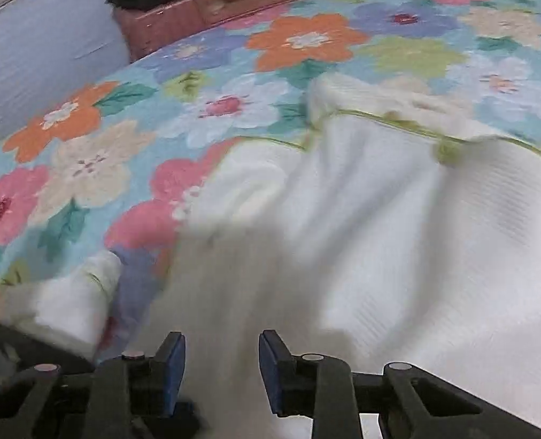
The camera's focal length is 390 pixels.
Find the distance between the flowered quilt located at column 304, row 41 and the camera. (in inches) 20.0 in
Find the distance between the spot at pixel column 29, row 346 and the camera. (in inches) 7.1 in
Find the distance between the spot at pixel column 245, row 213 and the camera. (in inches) 11.0 in
